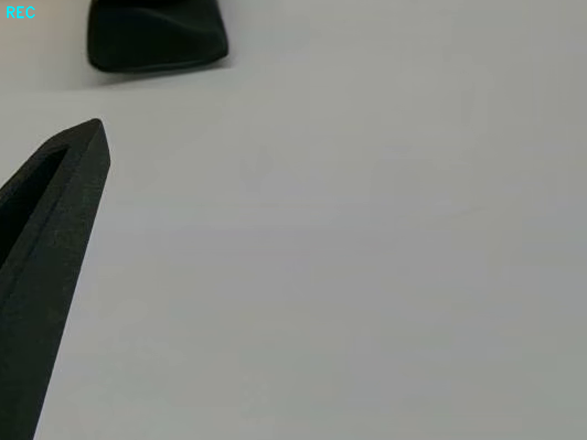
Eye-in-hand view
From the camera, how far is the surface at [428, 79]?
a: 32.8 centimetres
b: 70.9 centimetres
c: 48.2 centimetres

a

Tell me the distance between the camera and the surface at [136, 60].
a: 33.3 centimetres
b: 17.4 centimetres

a

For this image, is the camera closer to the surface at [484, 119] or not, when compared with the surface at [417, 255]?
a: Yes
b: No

b

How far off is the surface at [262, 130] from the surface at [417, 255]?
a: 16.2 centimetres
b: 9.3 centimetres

b

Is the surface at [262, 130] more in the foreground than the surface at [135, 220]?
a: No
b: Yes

a

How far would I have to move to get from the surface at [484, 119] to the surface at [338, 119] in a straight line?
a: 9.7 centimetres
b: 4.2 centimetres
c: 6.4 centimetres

c

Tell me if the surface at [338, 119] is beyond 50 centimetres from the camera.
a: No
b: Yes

a

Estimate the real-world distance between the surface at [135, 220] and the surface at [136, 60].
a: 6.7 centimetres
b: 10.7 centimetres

b

